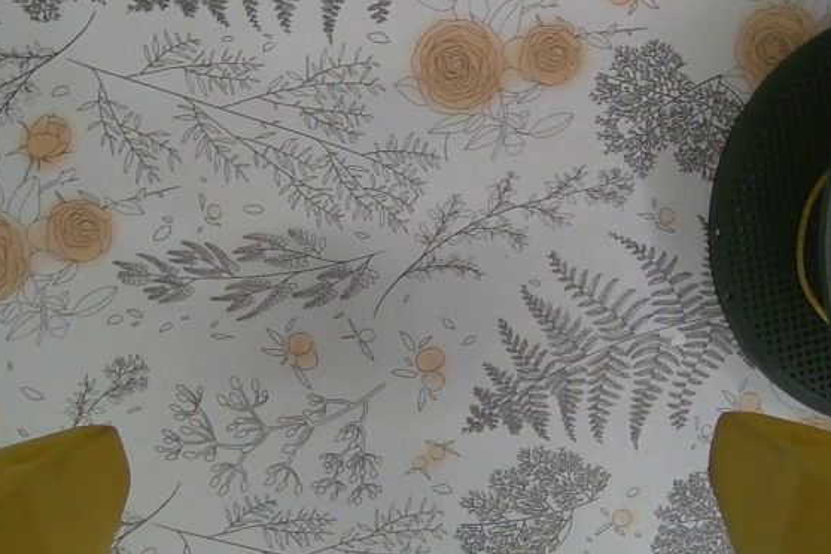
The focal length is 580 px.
- Must the dark grey round spool at (782, 139) go left or right to be in the horizontal centre of the picture?
[A] right
[B] left
- [B] left
- In the direction the gripper is pointing, would moving 9 cm take the fingertips beyond the dark grey round spool at (782, 139)?
[A] No
[B] Yes
- [A] No
